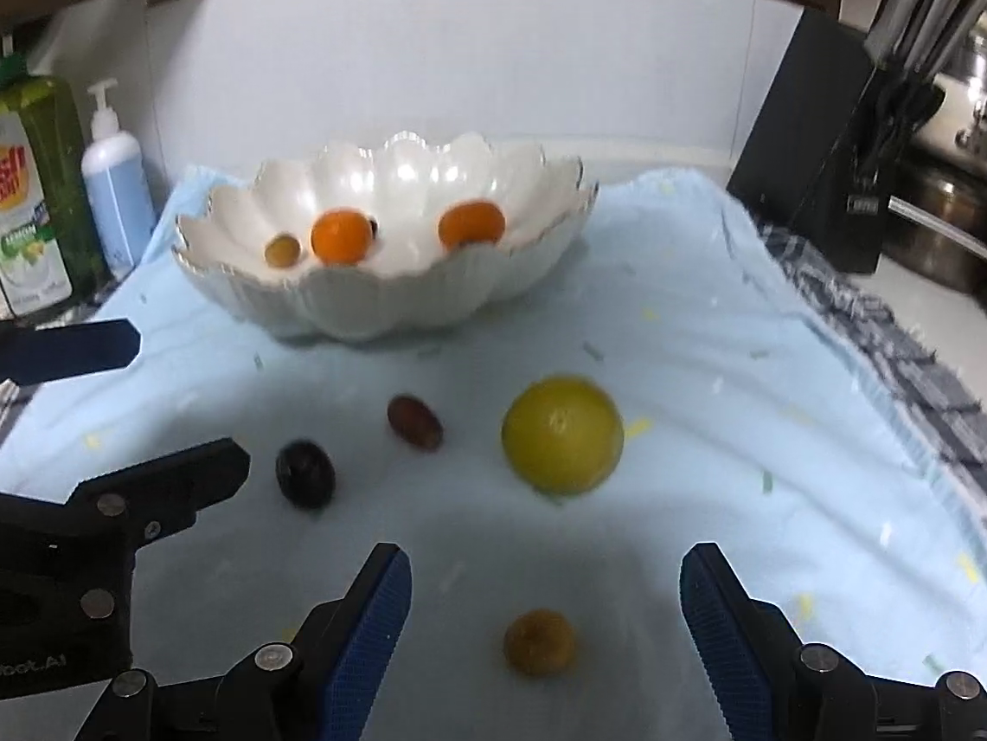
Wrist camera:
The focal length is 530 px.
Poking the yellow fruit at (564, 430) so it drifts away from the black knife block at (795, 177): left or right side, as the camera sees it? -> right
Suppose the frame were flipped horizontally; would the yellow fruit at (564, 430) then be leftward of the black knife block at (795, 177)? -> no
If a flash went off at the camera, which object would its light reach last, the yellow fruit at (564, 430) or the black knife block at (795, 177)? -> the black knife block
Cutting a taut straight cable from the camera to each object, which object, the black knife block at (795, 177) or the yellow fruit at (564, 430), gets the shorter cable? -> the yellow fruit
